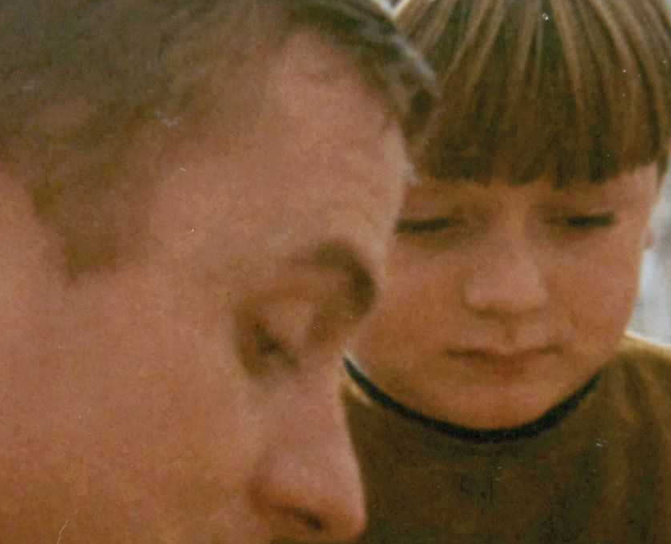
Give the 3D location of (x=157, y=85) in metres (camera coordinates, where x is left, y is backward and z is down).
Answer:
(0.14, -1.39, -0.15)

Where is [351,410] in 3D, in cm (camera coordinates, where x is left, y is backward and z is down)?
(-2, -226, 18)

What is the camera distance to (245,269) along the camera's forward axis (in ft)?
4.51

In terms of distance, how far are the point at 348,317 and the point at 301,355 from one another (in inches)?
2.8

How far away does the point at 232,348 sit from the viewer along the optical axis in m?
1.38

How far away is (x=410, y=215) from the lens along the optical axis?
207 centimetres

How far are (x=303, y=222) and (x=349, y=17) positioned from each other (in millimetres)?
203

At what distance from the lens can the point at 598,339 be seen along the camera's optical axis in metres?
2.14

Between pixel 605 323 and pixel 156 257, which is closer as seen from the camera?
pixel 156 257

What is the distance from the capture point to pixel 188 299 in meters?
1.35

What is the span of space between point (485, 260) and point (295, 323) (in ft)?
2.13

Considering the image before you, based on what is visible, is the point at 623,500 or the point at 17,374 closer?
the point at 17,374

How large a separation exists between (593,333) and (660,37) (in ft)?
1.33

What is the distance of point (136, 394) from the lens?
131cm

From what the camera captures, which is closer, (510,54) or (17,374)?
(17,374)

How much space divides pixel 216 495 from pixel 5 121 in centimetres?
34

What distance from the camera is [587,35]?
216 cm

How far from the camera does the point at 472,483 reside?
7.28 ft

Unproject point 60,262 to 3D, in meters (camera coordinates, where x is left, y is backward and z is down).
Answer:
(0.21, -1.31, -0.01)

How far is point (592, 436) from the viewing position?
7.44ft

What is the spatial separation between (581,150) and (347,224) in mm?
693
